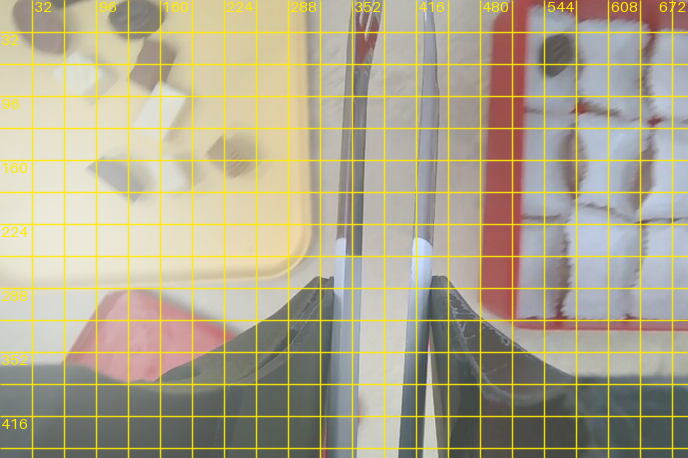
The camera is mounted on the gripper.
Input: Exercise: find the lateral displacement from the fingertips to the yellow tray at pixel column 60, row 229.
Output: 23.0 cm left.
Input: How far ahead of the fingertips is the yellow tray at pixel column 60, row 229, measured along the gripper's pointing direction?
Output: Approximately 11.6 cm.
